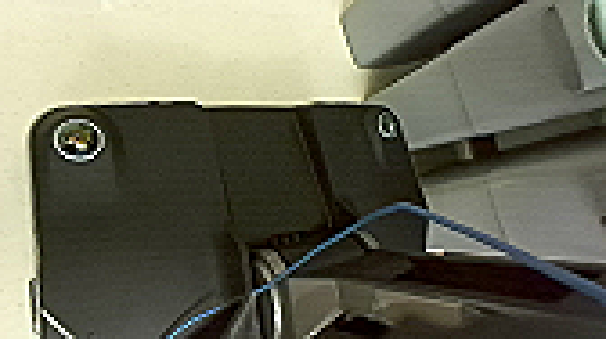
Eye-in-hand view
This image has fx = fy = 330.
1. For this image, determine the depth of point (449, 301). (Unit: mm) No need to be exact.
220 mm.
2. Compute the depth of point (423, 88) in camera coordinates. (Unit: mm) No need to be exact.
820 mm.
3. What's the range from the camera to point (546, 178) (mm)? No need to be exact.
687 mm.
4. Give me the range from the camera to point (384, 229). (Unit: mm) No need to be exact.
611 mm.
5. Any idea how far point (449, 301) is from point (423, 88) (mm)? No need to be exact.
698 mm.
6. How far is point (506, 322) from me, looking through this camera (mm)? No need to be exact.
180 mm.
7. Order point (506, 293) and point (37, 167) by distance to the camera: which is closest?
Point (506, 293).
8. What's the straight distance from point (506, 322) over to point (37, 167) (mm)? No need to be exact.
481 mm.
